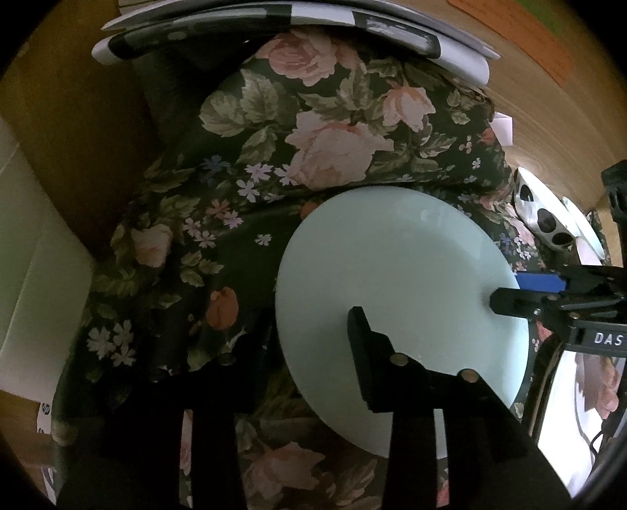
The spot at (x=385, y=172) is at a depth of 5.7 inches.
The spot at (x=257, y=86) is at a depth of 3.6 inches.
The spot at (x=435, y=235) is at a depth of 6.5 inches.
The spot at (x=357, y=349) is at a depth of 3.6 inches.
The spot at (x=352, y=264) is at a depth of 5.4 inches.
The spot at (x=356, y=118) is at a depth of 4.4 inches.
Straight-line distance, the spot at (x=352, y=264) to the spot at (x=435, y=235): 3.1 inches.
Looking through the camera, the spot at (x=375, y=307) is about 5.1 inches away.
